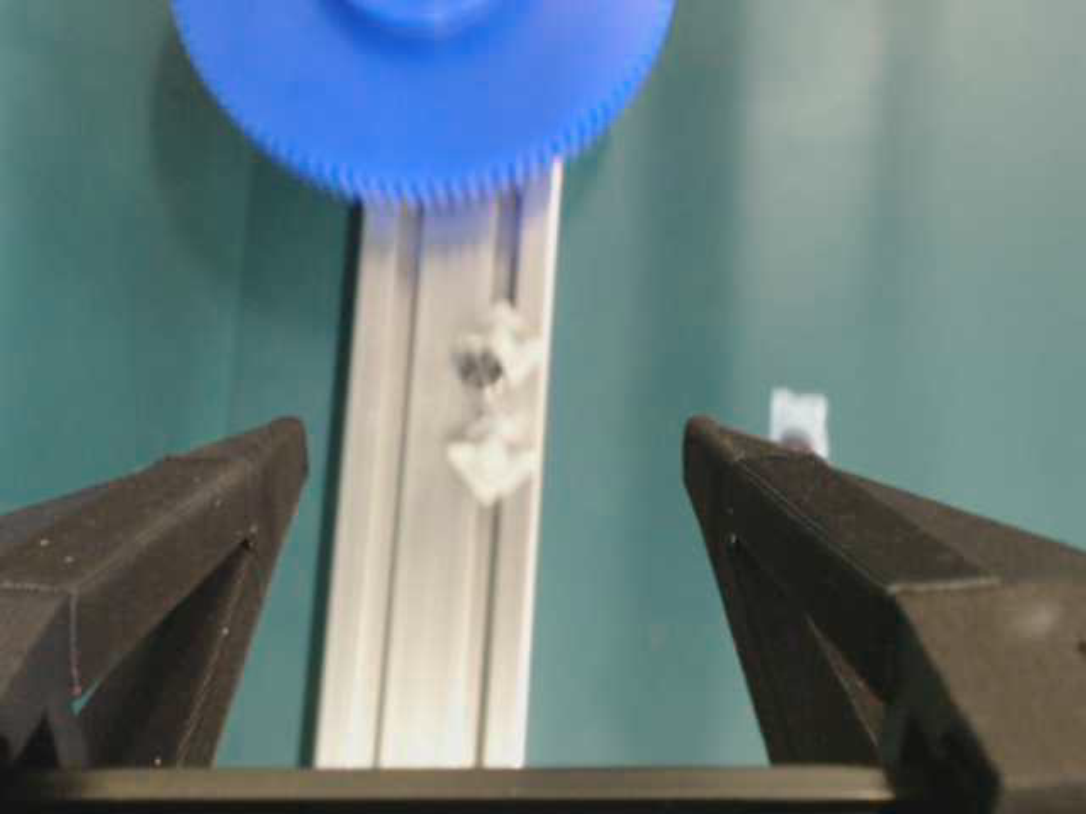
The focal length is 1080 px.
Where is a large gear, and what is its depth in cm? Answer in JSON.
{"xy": [431, 102], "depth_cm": 31.9}
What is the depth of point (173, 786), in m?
0.088
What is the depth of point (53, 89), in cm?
38.4
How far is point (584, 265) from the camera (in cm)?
36.7
